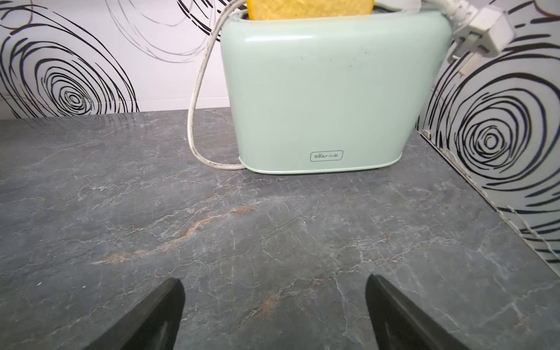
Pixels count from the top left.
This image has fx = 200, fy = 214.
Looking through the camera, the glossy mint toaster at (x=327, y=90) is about 0.182 m away.
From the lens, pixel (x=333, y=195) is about 0.246 m away.
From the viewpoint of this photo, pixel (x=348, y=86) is 0.179 m away.
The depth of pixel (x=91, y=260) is 0.202 m.
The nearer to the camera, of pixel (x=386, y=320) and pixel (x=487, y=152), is pixel (x=386, y=320).
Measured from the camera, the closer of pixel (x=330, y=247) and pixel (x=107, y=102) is pixel (x=330, y=247).
